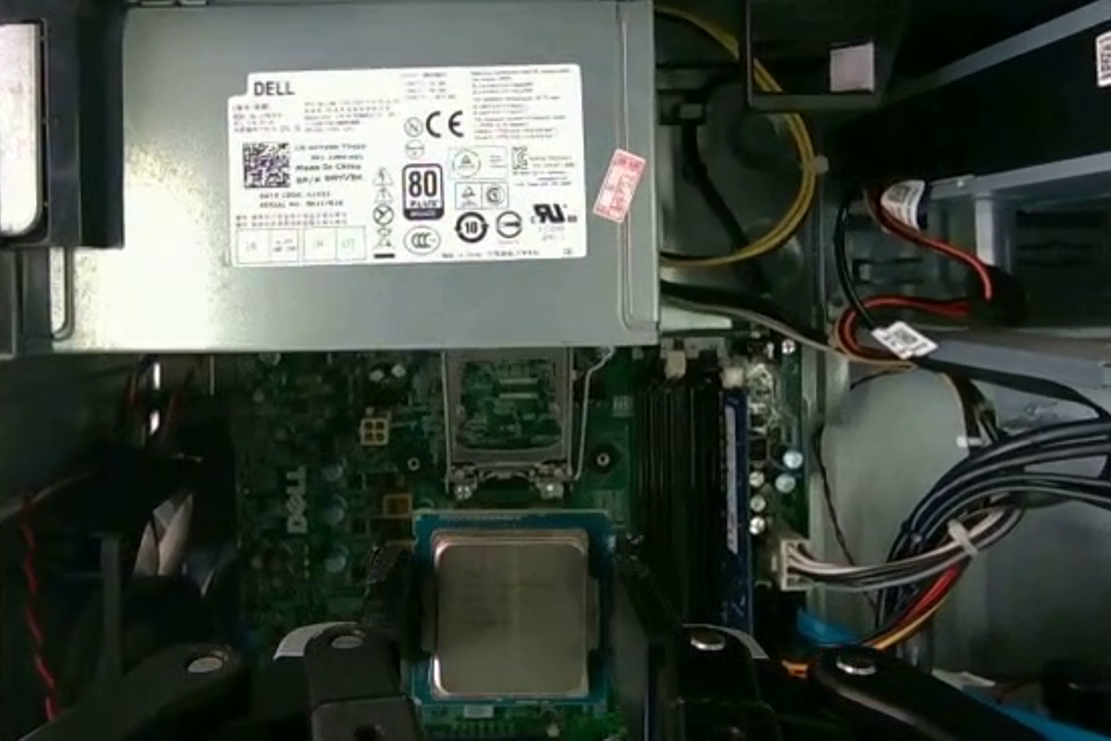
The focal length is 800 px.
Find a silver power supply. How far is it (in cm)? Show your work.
Location: (384, 166)
Edge pixels: (127, 172), (650, 162)
Size in pixels = sqrt((650 - 127)^2 + (172 - 162)^2) = 523 px
Physical size: about 11.5 cm
Depth = focal length * physical size / size in pixels = 800 * 11.5 / 523 = 17.6 cm
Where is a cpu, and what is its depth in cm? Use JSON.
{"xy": [510, 612], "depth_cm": 15.1}
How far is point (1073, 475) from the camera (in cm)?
24.4
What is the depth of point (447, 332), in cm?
17.5
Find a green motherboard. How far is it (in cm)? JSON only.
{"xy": [326, 477], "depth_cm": 30.8}
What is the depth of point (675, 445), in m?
0.313
